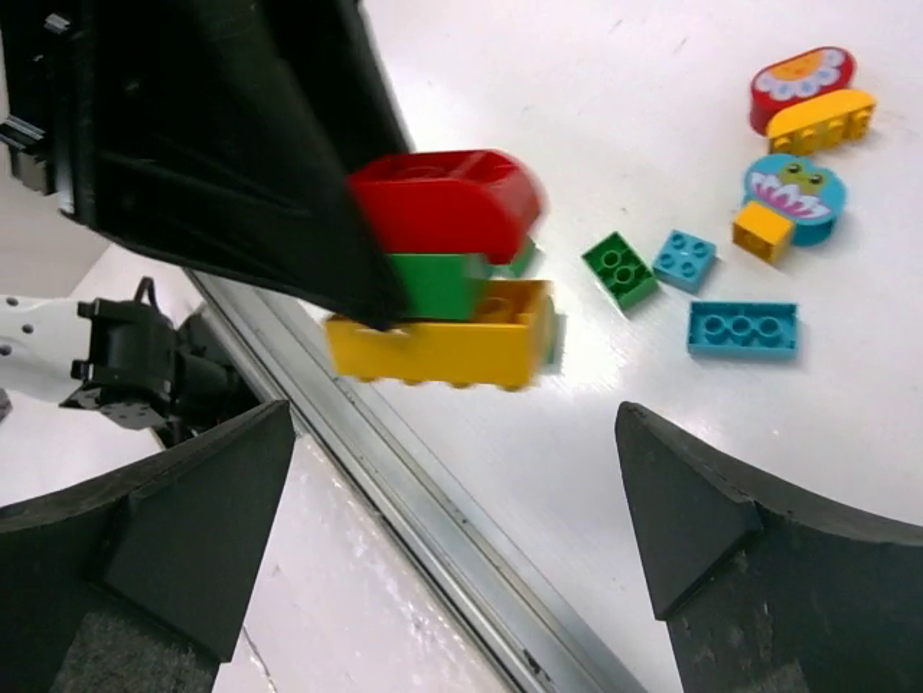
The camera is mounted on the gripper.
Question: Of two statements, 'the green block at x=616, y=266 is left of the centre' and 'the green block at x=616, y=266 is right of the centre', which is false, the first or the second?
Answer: the first

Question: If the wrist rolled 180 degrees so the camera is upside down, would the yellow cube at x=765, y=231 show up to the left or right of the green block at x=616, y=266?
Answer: left

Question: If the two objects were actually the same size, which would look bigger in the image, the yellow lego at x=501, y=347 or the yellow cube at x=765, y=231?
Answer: the yellow lego

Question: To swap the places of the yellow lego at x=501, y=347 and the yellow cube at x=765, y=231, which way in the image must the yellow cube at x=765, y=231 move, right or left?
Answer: left

